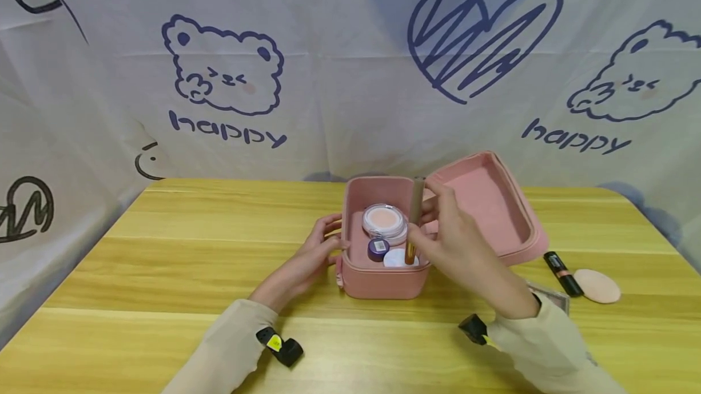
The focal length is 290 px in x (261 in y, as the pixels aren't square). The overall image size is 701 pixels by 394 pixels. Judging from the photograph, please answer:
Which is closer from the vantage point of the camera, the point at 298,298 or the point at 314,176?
the point at 298,298

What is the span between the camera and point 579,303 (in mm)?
413

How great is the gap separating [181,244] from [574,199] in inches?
29.93

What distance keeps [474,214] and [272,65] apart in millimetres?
380

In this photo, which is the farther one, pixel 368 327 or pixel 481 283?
pixel 368 327

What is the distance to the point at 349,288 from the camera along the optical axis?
411 millimetres

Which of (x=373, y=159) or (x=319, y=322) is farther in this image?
(x=373, y=159)

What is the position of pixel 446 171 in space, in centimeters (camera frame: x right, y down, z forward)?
(15.7, -4.7, 46.8)

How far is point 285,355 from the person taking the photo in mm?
343

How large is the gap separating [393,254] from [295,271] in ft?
0.539

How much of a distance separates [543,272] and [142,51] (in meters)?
0.718

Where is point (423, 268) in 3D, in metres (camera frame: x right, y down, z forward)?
(0.092, 0.100, 0.361)

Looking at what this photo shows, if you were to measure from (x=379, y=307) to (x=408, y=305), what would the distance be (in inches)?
1.61

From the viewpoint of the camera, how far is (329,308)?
416 millimetres

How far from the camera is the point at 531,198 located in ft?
1.971

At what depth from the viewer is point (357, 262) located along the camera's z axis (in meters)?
0.466

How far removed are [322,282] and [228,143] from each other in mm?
346

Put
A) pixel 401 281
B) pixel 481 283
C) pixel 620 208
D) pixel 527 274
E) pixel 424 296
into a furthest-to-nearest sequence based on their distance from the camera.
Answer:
1. pixel 620 208
2. pixel 527 274
3. pixel 424 296
4. pixel 401 281
5. pixel 481 283

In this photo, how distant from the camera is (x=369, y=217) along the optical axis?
1.641 ft

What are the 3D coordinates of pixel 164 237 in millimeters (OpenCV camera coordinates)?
(-334, 81, 517)

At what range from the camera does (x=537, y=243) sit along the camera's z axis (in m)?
0.307

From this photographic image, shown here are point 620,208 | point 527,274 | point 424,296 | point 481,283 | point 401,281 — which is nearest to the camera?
point 481,283

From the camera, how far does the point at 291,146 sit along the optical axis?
0.560 meters
